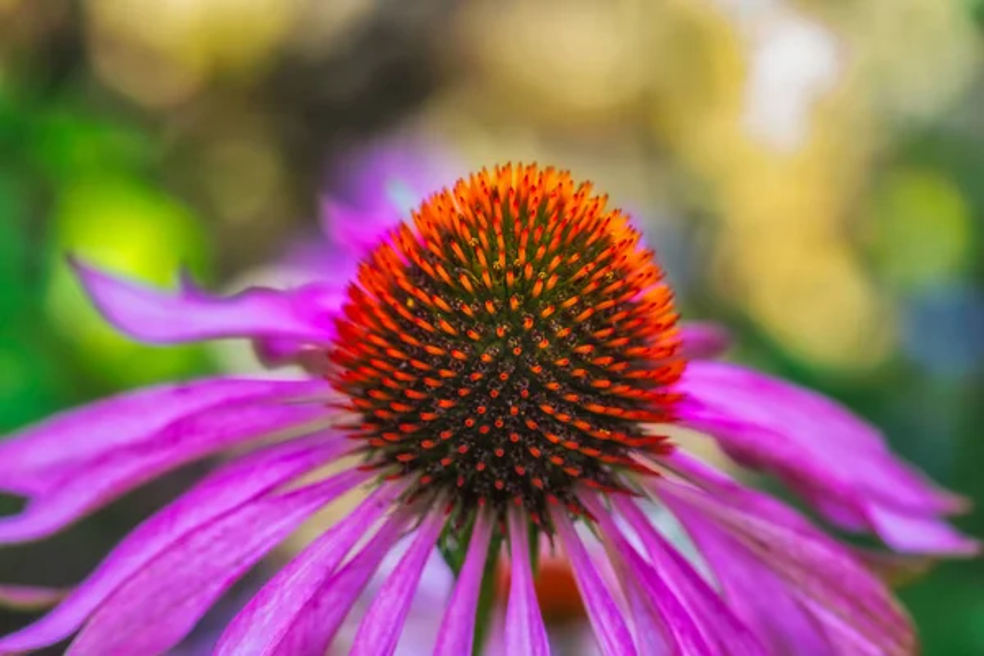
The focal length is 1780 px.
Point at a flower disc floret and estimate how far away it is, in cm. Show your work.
Pixel: (510, 343)
Opposite edges: (373, 451), (638, 241)
Size in pixels = √((638 - 373)² + (451 - 241)²) = 338 px
Actual size ≈ 3.0 cm
Distance = focal length × actual size / size in pixels = 1780 × 3.0 / 338 = 15.8 cm
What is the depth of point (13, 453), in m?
0.158
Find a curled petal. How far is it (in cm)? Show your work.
Pixel: (819, 456)
Opposite edges: (684, 374), (976, 548)
Size in pixels = √((976 - 684)² + (548 - 374)²) = 340 px
Actual size ≈ 3.2 cm
Distance = focal length × actual size / size in pixels = 1780 × 3.2 / 340 = 16.8 cm
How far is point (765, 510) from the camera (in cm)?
15.8
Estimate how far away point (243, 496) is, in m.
0.151
